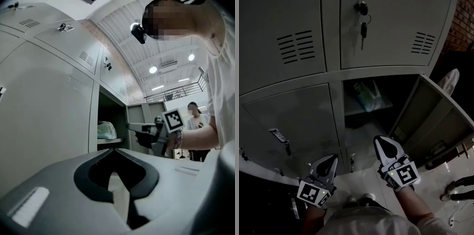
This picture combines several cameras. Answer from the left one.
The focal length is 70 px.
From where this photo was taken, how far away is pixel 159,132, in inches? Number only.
7.6

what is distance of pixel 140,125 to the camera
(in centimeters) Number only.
22.7

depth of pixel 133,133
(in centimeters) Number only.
41.3

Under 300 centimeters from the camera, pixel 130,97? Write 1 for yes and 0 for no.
1

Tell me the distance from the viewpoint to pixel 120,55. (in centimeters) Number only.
259.3

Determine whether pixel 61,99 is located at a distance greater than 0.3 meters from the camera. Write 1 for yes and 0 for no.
0

